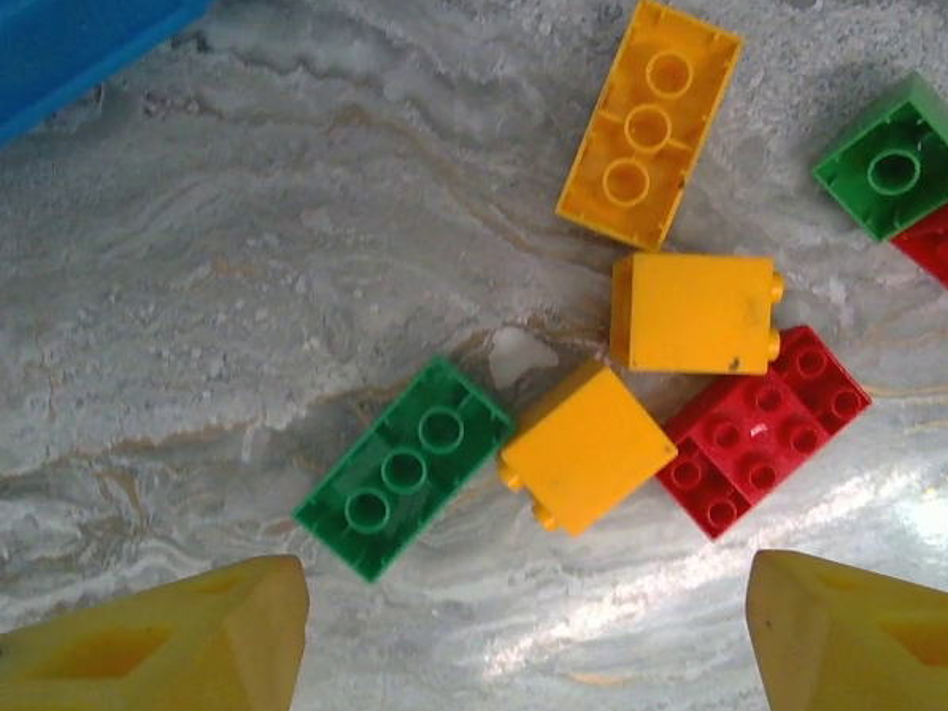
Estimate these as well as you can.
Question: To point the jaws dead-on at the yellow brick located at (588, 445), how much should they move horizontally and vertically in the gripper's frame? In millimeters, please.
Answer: 18 millimeters right, then 24 millimeters down

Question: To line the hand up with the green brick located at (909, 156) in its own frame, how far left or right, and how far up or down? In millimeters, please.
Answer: 108 millimeters right, then 47 millimeters up

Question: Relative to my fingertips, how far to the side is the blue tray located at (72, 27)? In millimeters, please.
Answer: 110 millimeters left

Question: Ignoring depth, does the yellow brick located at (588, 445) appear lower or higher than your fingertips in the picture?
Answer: higher

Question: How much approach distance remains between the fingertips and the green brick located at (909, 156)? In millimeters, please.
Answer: 113 millimeters

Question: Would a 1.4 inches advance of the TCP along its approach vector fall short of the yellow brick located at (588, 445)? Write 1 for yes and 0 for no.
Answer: 1

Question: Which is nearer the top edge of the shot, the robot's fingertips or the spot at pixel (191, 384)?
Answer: the spot at pixel (191, 384)

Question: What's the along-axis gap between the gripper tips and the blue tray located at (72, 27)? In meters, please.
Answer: 0.099 meters

